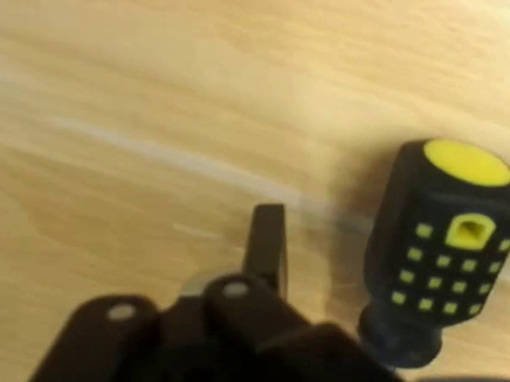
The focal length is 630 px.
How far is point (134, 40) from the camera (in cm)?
15.4
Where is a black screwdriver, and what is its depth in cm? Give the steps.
Pixel: (442, 275)
Edges: (370, 236), (498, 277)
Size in the image = sqrt((498 - 370)^2 + (277 - 236)^2) = 134 px
Actual size: about 3.4 cm
Distance = focal length * actual size / size in the image = 630 * 3.4 / 134 = 16.0 cm
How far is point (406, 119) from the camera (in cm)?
16.8
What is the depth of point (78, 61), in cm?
15.5
